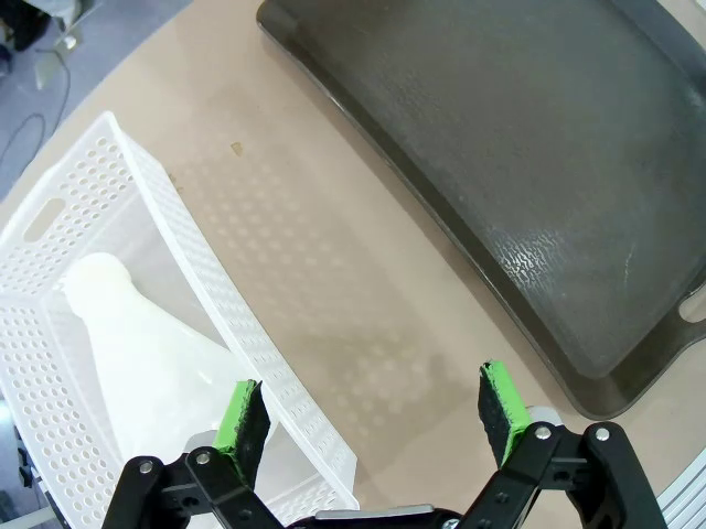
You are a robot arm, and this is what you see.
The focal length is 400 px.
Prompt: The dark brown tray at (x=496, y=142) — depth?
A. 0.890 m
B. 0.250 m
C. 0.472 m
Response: B

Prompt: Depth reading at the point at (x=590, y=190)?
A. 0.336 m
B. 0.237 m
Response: B

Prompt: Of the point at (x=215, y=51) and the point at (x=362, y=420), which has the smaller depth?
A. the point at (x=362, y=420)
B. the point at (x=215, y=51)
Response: A

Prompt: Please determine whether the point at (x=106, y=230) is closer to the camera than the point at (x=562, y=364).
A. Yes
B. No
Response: B

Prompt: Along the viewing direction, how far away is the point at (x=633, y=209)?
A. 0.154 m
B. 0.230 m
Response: B

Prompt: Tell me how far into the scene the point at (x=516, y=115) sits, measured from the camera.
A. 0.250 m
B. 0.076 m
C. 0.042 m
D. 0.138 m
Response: A

